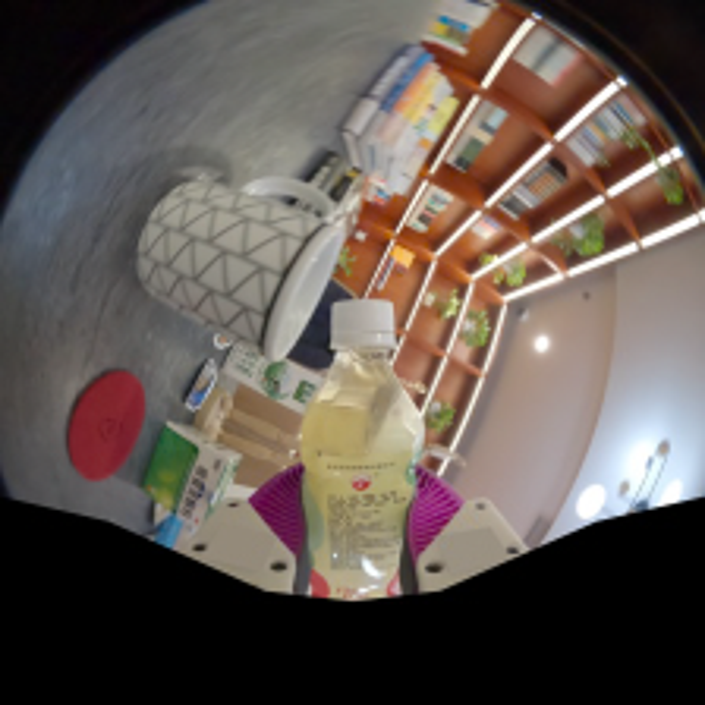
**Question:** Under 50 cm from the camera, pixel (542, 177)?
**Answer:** no

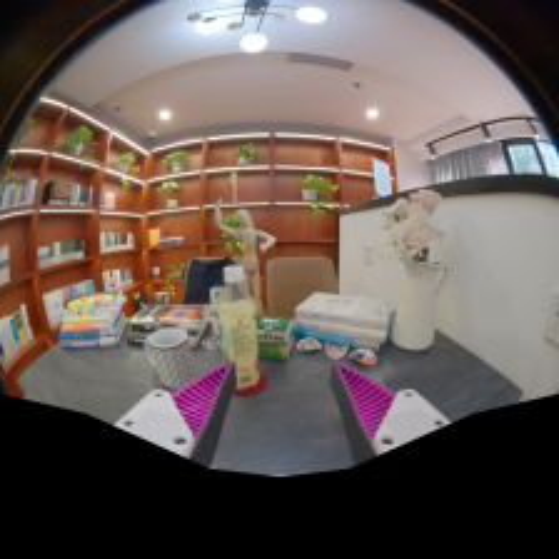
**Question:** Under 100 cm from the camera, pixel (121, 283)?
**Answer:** no

